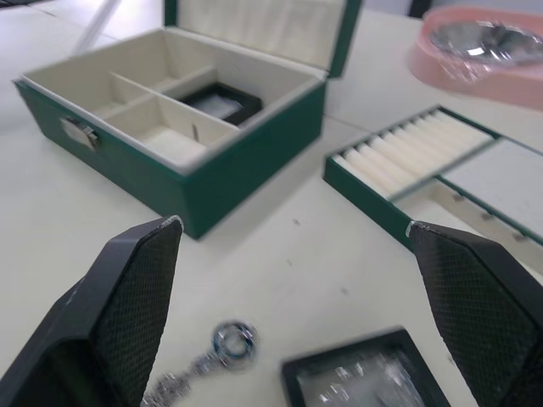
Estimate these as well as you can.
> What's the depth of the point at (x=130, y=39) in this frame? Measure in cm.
about 35.5 centimetres
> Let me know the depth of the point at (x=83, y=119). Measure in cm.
about 25.0 centimetres
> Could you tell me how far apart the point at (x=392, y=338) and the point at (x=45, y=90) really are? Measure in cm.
about 31.5 centimetres
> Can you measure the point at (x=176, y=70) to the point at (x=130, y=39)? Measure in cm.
about 6.3 centimetres
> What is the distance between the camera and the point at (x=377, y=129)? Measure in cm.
about 33.8 centimetres
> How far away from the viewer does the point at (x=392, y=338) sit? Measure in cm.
about 16.6 centimetres
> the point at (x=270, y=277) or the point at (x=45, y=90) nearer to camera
the point at (x=270, y=277)
